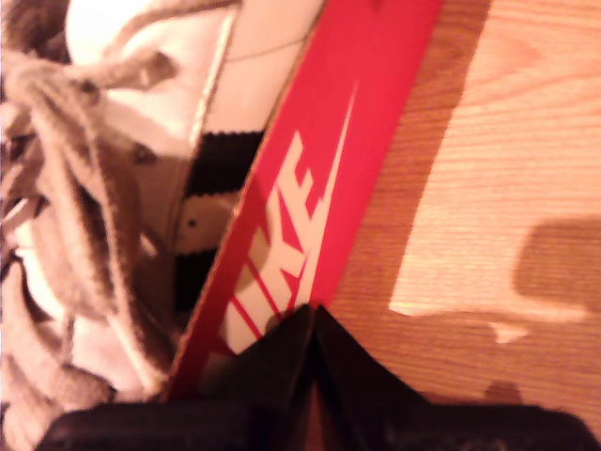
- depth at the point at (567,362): 13 centimetres.
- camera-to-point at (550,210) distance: 15 centimetres.
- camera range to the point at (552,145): 16 centimetres.
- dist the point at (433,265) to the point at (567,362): 5 centimetres.
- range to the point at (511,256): 15 centimetres.
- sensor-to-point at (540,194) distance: 15 centimetres.
